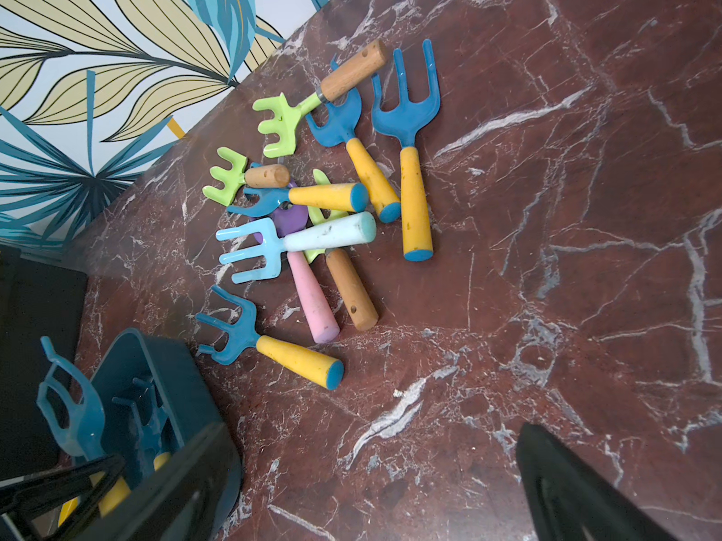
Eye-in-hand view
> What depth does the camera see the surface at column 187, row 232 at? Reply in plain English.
The z-distance from the camera to the surface at column 187, row 232 is 49.1 centimetres.
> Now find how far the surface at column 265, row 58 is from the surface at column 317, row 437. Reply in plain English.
Going straight from the surface at column 317, row 437 to the surface at column 265, row 58 covers 52.2 centimetres.
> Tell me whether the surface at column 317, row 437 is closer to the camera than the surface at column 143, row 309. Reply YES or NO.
YES
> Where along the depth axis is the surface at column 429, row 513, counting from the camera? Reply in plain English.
The surface at column 429, row 513 appears at a camera distance of 22.9 centimetres.
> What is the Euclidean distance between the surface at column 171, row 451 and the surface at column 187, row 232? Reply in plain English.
The real-world distance between the surface at column 171, row 451 and the surface at column 187, row 232 is approximately 28.7 centimetres.
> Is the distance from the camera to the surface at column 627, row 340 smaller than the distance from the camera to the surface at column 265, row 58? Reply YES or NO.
YES
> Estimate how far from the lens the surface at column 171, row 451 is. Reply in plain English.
From where the picture was taken, the surface at column 171, row 451 is about 37.8 centimetres away.
